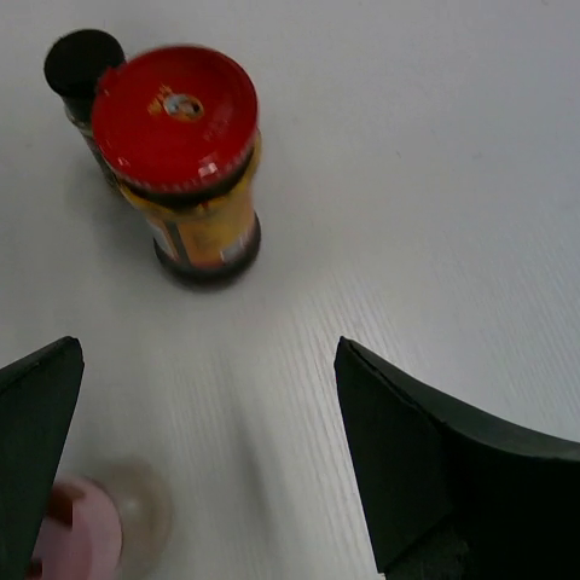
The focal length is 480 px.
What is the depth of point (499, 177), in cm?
30.9
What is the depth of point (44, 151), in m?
0.342
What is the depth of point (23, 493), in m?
0.109
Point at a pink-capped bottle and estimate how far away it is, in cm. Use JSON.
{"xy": [100, 526], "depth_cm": 17.2}
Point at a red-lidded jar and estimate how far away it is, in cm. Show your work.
Pixel: (183, 122)
Edge pixels: (103, 162), (259, 162)
Size in pixels = 259 − 103 = 156 px
Physical size ≈ 6.3 cm
Depth = focal length × physical size / size in pixels = 480 × 6.3 / 156 = 19.4 cm
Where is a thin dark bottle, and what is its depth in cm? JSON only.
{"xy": [82, 63], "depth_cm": 22.9}
